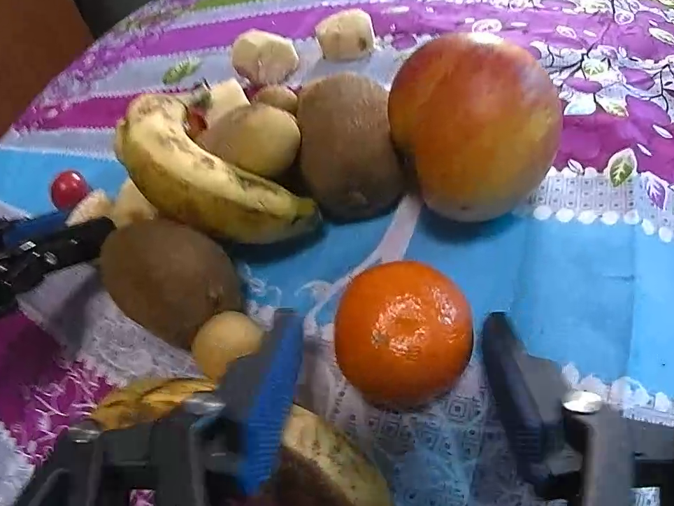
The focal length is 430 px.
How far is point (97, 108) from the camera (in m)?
0.318
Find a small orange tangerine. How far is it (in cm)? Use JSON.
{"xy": [405, 332], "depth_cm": 10.6}
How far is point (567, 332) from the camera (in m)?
0.126
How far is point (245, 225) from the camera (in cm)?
14.6
